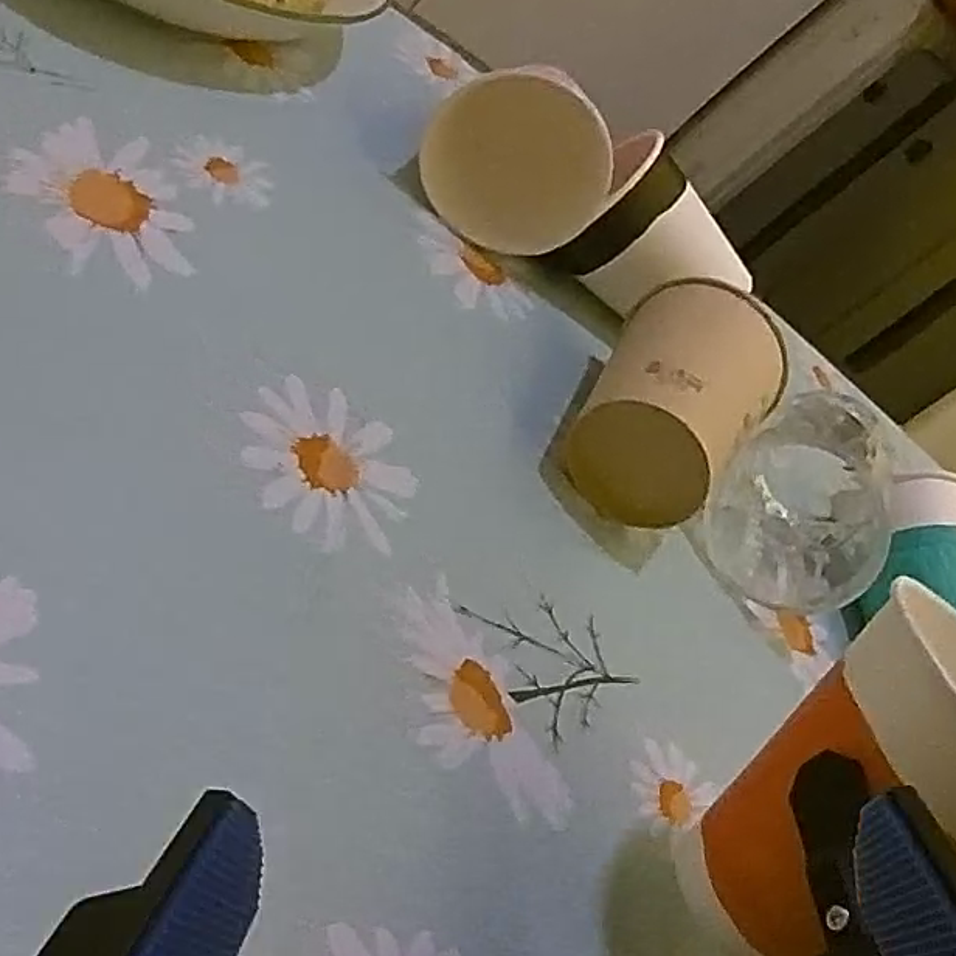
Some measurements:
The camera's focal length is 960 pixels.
Input: From the camera's view, is it untrue that the teal-sleeved cup @ 935,545 is not to the right of the brown paper cup @ 694,370?
Output: yes
Input: If someone looked at this image through the back of the sheet, on which side of the brown paper cup @ 694,370 would they see the orange-sleeved cup @ 935,713, right or left?
Output: left
Input: If every pixel's y were replaced by height minus y, which side would the teal-sleeved cup @ 935,545 land on, right or left?
Output: right
